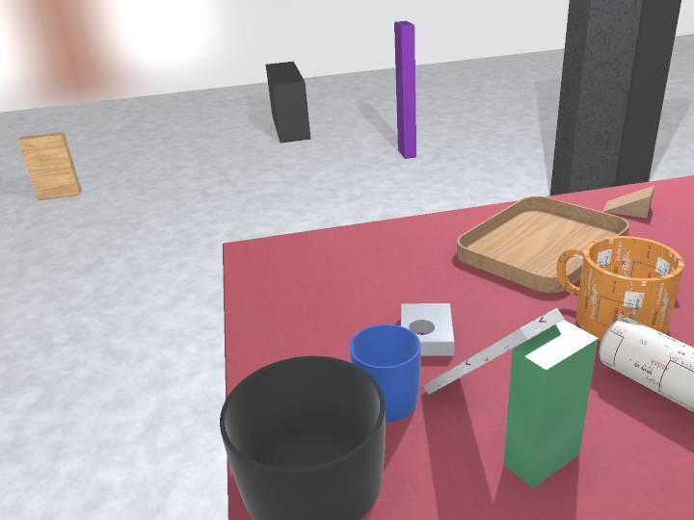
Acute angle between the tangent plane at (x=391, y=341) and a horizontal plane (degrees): 89
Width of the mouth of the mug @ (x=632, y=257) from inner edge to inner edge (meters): 0.087
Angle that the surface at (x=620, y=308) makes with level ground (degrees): 89
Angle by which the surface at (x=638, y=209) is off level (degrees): 90
